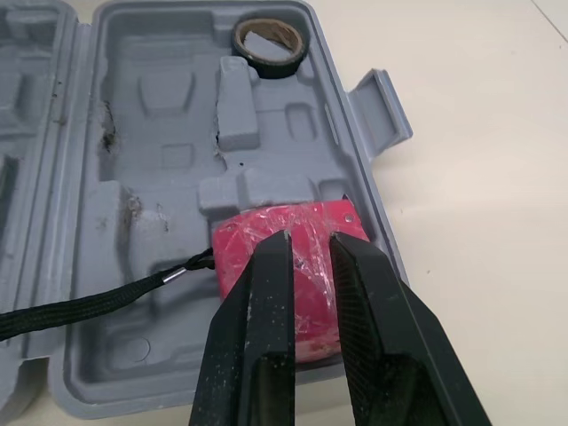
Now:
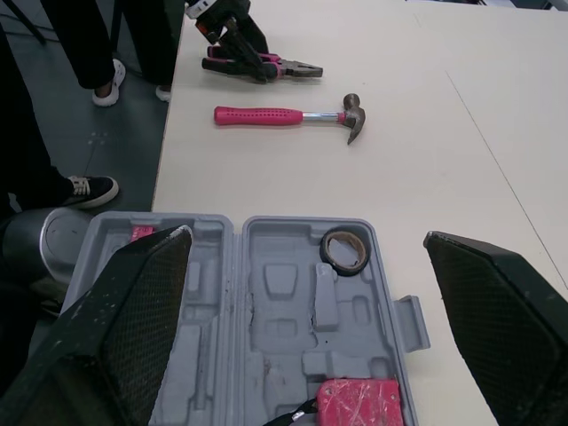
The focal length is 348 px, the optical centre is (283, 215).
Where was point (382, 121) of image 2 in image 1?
out of view
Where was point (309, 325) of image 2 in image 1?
[213, 146]
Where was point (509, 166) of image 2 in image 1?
out of view
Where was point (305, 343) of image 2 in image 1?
[207, 171]
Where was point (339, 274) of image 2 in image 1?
[262, 76]
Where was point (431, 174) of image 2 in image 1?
out of view
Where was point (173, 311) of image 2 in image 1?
on the gripper
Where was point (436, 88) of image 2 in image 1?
out of view
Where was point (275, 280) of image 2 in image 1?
[155, 89]
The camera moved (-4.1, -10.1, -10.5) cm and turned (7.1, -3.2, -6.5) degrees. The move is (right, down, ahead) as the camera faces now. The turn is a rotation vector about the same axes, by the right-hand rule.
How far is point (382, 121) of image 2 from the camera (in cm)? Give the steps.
In image 1: out of view, so can't triangulate
Depth by eye ≈ 43.0 cm
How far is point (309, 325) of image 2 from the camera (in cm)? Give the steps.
In image 1: (213, 146)
Lens distortion: small
Corrected for the turn = (213, 146) rotated by (-7.1, 3.2, 6.5) degrees = (240, 184)
Disparity in y = 184 - 325 = -141 px
Pixels from centre = 184 - 215 = -31 px
Depth = (focal length × move down - pixels from centre × move ahead) / disparity = (348 × (-10.1) - (-31) × (-10.5)) / (-141) = (-3514.8 - 325.5) / (-141) = -3840.3 / (-141) = 27.2 cm
